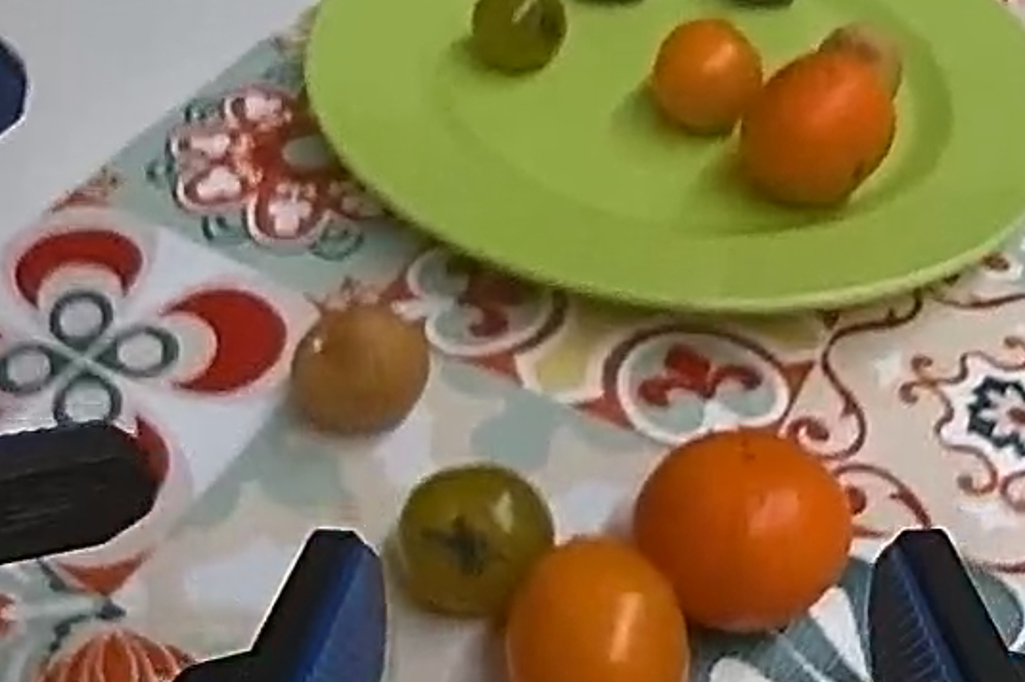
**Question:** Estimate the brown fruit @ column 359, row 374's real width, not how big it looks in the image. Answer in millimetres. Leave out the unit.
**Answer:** 29

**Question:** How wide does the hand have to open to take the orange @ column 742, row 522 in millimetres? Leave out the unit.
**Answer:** 34

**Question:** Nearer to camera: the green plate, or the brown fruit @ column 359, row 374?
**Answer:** brown fruit

